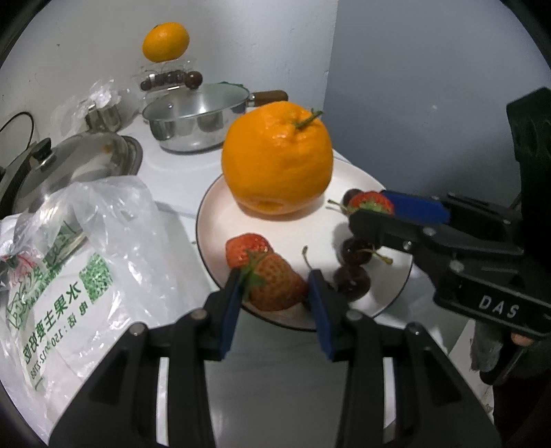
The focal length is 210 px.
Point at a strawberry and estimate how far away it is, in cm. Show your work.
Pixel: (238, 246)
Edge pixels: (226, 258), (265, 238)
Size in the image = sqrt((265 - 226)^2 + (258 - 238)^2) = 44 px
Real size ≈ 3.0 cm
Depth = focal length * real size / size in the image = 210 * 3.0 / 44 = 14.3 cm
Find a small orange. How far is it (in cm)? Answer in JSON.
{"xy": [276, 151], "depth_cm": 13.0}
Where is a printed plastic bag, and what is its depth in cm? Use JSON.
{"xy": [113, 227], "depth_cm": 11.5}
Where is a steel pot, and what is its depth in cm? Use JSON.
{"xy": [188, 120], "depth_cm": 22.6}
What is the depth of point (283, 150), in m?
0.13
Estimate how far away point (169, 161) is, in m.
0.27
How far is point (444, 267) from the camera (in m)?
0.06
